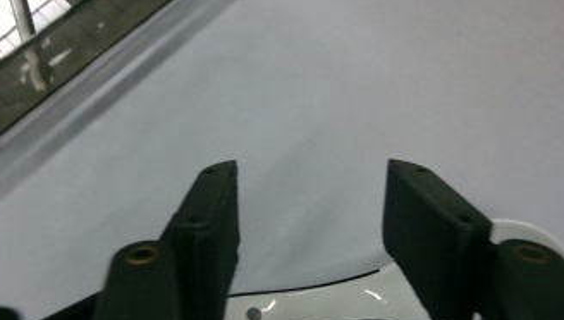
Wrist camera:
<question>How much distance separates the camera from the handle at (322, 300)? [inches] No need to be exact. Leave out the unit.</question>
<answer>6</answer>
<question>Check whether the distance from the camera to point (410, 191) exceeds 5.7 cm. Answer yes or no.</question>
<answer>yes</answer>
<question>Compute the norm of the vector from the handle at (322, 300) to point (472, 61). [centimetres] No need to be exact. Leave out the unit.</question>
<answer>13</answer>
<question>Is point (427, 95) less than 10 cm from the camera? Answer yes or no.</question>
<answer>no</answer>
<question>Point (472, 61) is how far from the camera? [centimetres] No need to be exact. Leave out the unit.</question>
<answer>18</answer>
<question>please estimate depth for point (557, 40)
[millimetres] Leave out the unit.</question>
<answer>183</answer>
